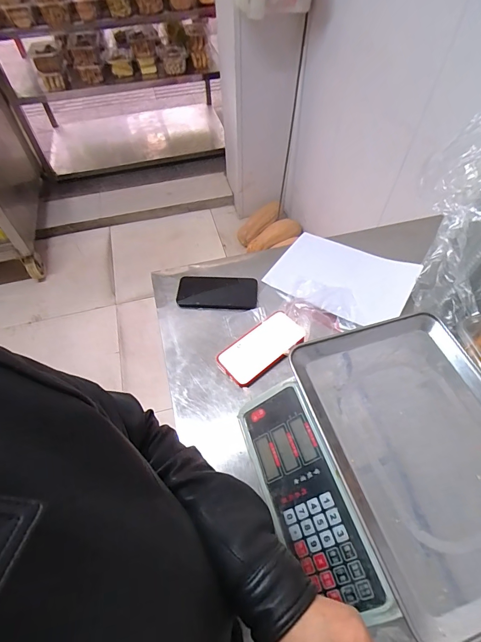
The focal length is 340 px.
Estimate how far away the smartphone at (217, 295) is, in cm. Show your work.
Edges: (177, 292), (257, 294)
Real size parallel to the image plane ≈ 16.4 cm
Size in the image = √((257 - 177)² + (294 - 292)²) = 80 px
Depth = focal length × real size / size in the image = 340 × 16.4 / 80 = 69.7 cm
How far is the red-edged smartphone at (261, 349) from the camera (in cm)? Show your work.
Edges: (227, 375), (294, 321)
Real size parallel to the image plane ≈ 15.5 cm
Size in the image = √((294 - 227)² + (375 - 321)²) = 86 px
Depth = focal length × real size / size in the image = 340 × 15.5 / 86 = 61.3 cm
